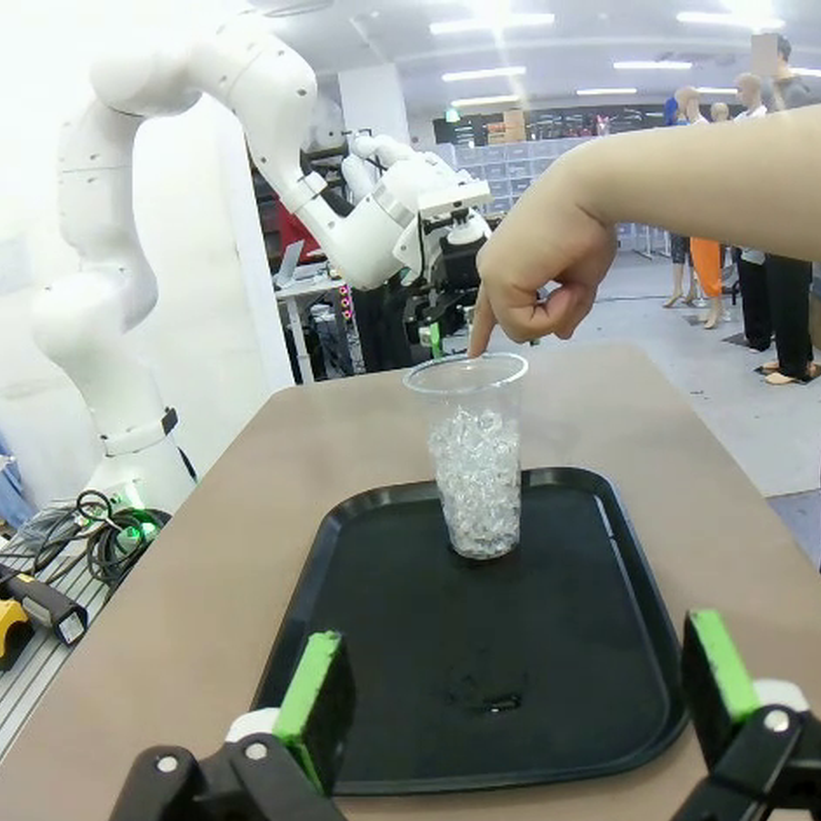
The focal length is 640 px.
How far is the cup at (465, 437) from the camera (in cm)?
48.0
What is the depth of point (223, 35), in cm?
59.5
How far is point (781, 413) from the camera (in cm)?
270.1
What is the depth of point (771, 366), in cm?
318.8
